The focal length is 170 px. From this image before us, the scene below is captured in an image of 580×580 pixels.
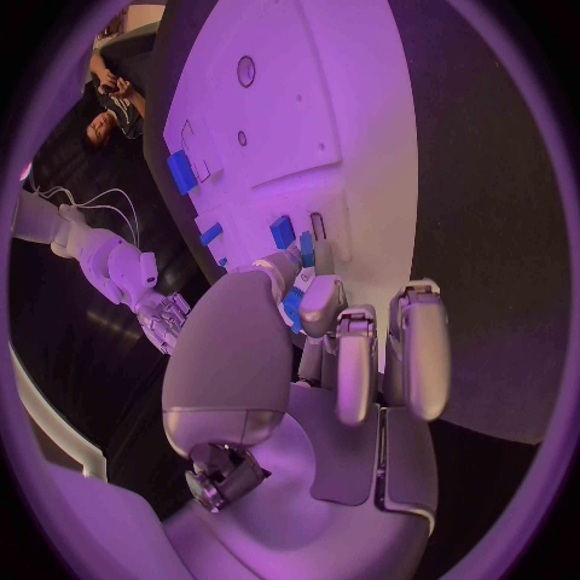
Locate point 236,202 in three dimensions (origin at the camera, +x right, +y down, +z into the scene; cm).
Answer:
(-7.7, -9.7, 20.5)

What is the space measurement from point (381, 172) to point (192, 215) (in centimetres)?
41.1

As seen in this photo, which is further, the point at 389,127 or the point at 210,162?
the point at 210,162

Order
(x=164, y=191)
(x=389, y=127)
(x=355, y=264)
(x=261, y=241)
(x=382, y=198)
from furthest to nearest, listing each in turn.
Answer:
(x=164, y=191) > (x=261, y=241) > (x=355, y=264) > (x=382, y=198) > (x=389, y=127)

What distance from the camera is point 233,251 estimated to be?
0.275 meters

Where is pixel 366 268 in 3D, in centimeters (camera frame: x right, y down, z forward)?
(6.7, -1.6, 13.9)

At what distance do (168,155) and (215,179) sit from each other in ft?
0.680

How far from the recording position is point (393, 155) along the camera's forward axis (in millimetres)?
76

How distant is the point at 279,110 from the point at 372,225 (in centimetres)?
9.9

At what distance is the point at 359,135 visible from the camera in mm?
81

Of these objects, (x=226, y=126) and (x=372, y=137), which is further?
(x=226, y=126)

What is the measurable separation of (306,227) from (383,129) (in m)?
0.093

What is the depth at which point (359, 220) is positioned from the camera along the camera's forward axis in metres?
0.117

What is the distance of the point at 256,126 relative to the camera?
111 mm

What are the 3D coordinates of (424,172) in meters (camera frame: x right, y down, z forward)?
(0.080, -0.058, 0.069)

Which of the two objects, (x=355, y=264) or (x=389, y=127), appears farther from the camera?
(x=355, y=264)

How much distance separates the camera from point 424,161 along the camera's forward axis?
0.066 metres

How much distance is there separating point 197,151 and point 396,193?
22.3cm

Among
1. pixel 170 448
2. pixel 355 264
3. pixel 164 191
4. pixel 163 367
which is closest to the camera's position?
pixel 355 264

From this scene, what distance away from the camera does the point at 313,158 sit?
0.340ft

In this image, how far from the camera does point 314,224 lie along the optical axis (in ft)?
0.455

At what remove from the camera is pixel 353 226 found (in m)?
0.124

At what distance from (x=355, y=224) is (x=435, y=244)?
6.3 centimetres
